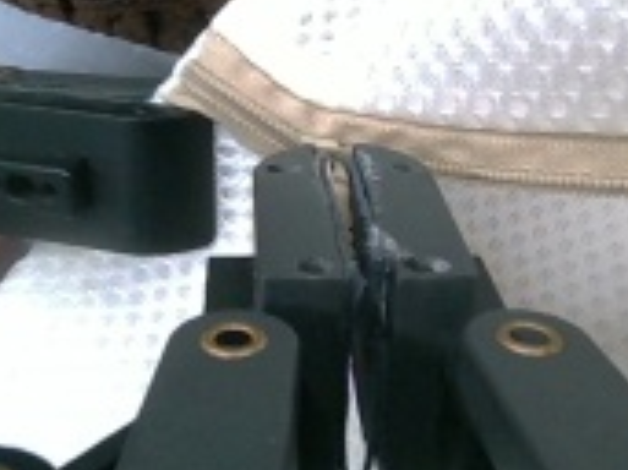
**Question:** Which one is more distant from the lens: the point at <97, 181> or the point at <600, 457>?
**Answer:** the point at <97, 181>

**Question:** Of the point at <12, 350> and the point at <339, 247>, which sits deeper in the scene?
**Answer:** the point at <12, 350>

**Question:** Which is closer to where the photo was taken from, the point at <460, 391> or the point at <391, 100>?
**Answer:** the point at <460, 391>

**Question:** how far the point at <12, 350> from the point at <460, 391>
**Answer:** 8.7 cm

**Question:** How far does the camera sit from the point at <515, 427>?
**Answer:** 6.2 cm

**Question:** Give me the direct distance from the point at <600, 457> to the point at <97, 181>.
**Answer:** 8.5 cm

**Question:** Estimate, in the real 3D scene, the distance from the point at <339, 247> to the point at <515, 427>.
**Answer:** 2.7 cm

